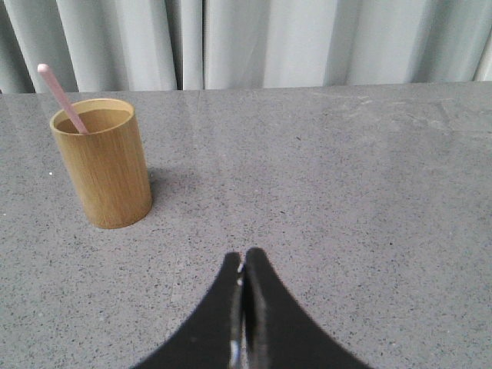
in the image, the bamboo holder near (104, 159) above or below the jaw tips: above
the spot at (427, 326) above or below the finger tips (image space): below
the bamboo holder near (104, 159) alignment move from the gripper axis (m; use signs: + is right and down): (-0.144, 0.048)
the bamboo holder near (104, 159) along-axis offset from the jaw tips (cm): 26.4
